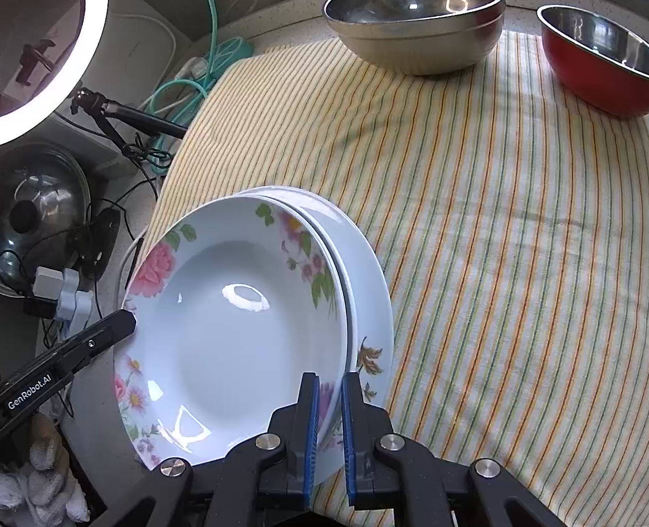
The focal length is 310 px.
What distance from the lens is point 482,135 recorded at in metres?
0.173

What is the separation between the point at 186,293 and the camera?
7.50 inches

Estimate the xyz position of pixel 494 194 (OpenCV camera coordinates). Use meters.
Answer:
(0.100, -0.044, 0.161)

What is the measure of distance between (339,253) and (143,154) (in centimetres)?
35.2

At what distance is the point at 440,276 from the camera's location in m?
0.164

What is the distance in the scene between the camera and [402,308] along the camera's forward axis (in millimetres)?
168

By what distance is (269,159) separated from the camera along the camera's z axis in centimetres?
24.9

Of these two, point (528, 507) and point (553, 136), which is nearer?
point (528, 507)

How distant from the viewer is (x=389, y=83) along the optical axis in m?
0.222

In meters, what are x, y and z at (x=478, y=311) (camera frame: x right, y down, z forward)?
(0.082, 0.024, 0.149)

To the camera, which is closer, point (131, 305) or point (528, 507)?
point (528, 507)

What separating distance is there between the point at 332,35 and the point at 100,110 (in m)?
0.323

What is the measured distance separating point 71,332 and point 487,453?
587 millimetres

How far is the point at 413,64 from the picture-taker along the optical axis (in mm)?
182

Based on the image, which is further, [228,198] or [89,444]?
[89,444]

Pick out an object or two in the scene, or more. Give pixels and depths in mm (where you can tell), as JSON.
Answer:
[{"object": "small brown leaf motif", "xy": [369, 356], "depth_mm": 131}, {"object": "large stainless steel bowl", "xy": [415, 17]}]

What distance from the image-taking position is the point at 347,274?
0.130m

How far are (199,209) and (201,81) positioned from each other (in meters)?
0.366
